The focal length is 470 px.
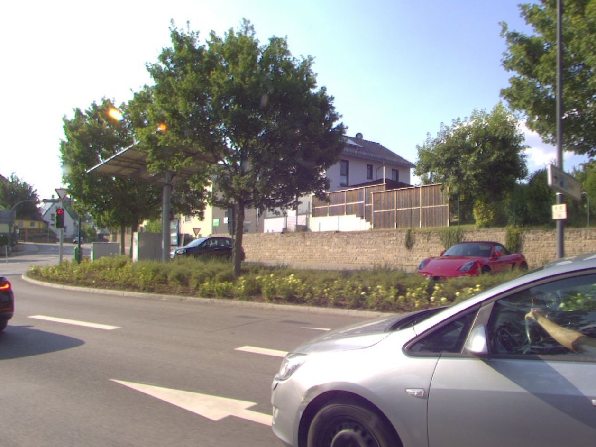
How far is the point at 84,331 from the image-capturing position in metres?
8.53

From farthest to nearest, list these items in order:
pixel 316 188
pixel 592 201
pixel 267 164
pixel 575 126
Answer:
pixel 592 201
pixel 316 188
pixel 267 164
pixel 575 126

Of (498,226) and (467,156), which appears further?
(498,226)

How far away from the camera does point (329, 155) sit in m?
13.9

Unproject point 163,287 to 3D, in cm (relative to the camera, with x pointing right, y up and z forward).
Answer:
(-385, -181, 1407)

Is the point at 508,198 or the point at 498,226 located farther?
the point at 508,198

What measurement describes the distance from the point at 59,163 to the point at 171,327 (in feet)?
49.6

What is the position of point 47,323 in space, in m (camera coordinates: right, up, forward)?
(-4.72, -1.85, 9.41)

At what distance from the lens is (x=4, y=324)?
337 inches

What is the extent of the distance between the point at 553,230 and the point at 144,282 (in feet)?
55.4

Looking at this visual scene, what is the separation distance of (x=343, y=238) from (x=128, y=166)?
613 inches

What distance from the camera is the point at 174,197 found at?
22611 millimetres

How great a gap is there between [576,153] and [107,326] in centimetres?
1153

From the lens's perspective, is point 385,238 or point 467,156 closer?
point 467,156

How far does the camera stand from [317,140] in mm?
13346

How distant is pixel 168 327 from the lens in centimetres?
866

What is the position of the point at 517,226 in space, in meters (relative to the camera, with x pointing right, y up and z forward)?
(10.96, -0.13, 22.18)

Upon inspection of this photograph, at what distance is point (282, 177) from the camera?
41.6ft

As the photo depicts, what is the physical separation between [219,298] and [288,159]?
3.91 meters

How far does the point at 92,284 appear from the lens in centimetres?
1655

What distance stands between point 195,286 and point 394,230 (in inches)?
645

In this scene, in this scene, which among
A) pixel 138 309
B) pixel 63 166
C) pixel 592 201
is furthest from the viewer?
pixel 63 166

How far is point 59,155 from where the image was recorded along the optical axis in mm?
20925
